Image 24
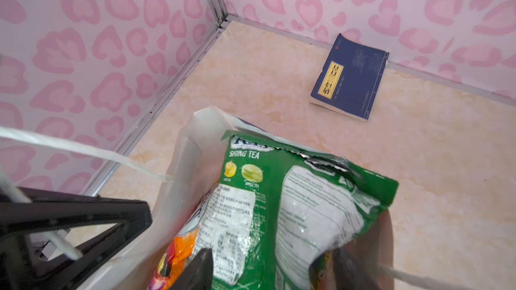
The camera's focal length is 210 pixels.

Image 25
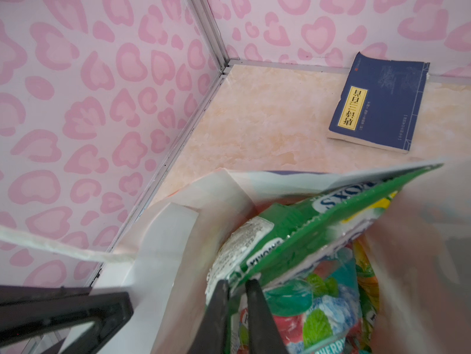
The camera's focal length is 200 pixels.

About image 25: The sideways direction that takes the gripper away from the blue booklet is left.
